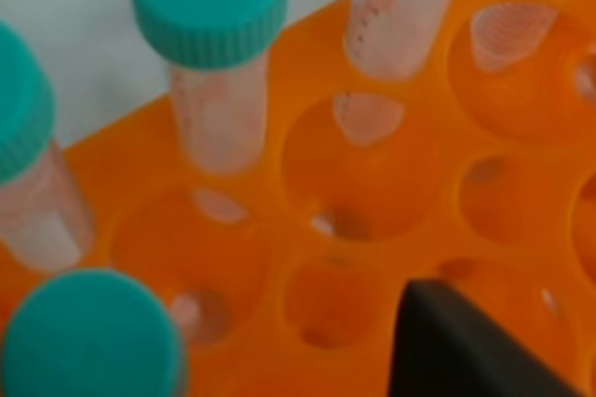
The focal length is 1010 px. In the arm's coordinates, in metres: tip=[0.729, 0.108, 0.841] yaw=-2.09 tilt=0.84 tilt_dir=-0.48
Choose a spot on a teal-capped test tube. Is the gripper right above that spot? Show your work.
Teal-capped test tube: pixel (87, 362)
Spot straight below the gripper: (192, 356)
Error right in the picture: about -0.011 m
Error up in the picture: about -0.005 m
Picture right, in the arm's axes = (cos(yaw), sin(yaw)) = (cos(-2.09), sin(-2.09)) = (-0.496, -0.868)
Picture up, in the arm's axes = (-sin(yaw), cos(yaw)) = (0.868, -0.496)
Move = error right * picture right + error up * picture up = -0.011 * (-0.496, -0.868) + (-0.005) * (0.868, -0.496) = (0.001, 0.012) m
New position = tip + move = (0.729, 0.108) + (0.001, 0.012) = (0.730, 0.120) m
Distance to move = sqrt(0.001^2 + 0.012^2) = 0.012 m
Lined up (within 0.02 m)? 0.012 < 0.02, so yes
